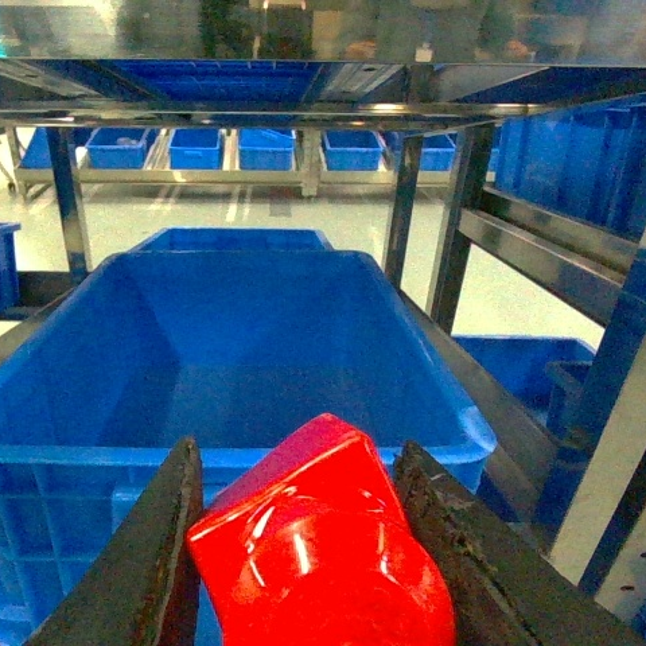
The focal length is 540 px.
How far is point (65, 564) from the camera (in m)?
0.328
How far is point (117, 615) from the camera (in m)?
0.062
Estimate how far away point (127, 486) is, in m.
0.295
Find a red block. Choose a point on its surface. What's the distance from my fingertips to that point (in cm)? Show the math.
Where the fingertips would meet: at (300, 459), depth ≈ 10.1 cm
Red block: at (306, 552), depth ≈ 7.0 cm
Forward = object depth - fingertip depth = 7.0 - 10.1 = -3.1 cm
Right of the fingertips ≈ -0.2 cm
Down from the fingertips ≈ 0.5 cm
Straight-line distance = √(forward² + right² + down²) = √((-3.1)² + (-0.2)² + 0.5²) = 3.1 cm
